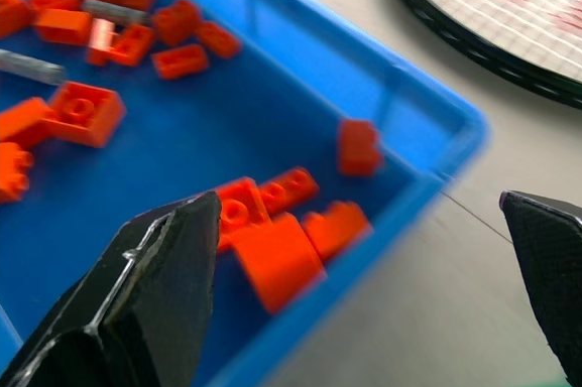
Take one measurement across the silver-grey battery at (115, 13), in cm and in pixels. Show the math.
Physical size ≈ 4.7 cm
Opposite edges: (82, 6), (146, 21)
Apparent size = √((146 − 82)² + (21 − 6)²) = 66 px
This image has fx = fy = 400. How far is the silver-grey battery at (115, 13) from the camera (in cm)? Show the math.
Distance from the camera = focal length × physical size ÷ apparent size = 400 × 4.7 ÷ 66 = 28.5 cm
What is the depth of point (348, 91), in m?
0.243
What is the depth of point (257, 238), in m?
0.181
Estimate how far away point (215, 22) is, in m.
0.293
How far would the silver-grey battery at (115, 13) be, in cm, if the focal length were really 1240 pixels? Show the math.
Distance from the camera = focal length × physical size ÷ apparent size = 1240 × 4.7 ÷ 66 = 88.3 cm
